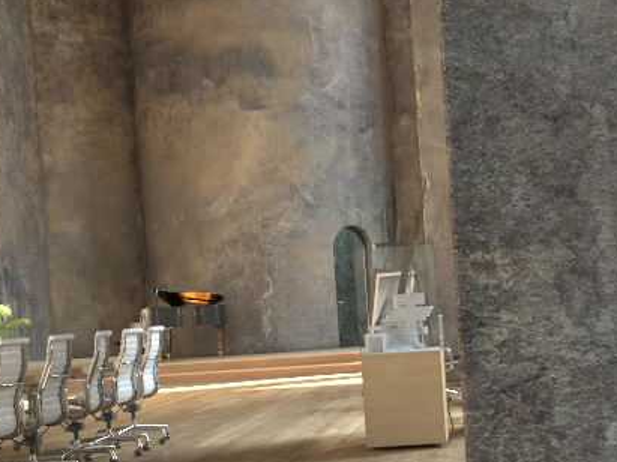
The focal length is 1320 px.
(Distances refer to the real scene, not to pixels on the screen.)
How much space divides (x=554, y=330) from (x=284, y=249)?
2156cm

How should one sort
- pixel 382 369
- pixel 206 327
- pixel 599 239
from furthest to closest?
1. pixel 206 327
2. pixel 382 369
3. pixel 599 239

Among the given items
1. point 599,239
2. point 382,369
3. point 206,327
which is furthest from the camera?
point 206,327

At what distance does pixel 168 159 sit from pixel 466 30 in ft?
74.0

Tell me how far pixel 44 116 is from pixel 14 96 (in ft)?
4.07

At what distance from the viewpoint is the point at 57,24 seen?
25679 mm

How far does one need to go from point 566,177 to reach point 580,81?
0.22m

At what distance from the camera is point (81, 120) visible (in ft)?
84.5

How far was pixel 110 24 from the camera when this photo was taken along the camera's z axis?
86.7 ft

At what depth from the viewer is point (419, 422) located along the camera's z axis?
9660 mm

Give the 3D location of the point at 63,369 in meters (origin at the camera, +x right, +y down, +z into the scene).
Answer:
(-1.67, 0.96, 9.21)

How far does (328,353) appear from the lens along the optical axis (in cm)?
2226

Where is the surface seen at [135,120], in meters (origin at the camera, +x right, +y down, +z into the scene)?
(-3.37, -2.15, 26.77)

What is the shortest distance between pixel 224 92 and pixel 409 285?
29.8 metres

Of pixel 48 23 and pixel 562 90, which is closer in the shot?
pixel 562 90

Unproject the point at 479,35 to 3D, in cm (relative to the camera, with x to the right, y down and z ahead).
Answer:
(38, -44, 296)

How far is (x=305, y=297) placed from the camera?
24438mm

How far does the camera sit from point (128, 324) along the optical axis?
1024 inches

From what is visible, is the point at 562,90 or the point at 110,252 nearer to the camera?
the point at 562,90

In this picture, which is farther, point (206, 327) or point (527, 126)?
point (206, 327)

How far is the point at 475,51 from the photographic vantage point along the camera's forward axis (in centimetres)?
297

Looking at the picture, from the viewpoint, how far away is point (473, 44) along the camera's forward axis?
2966 mm

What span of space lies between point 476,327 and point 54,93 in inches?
919
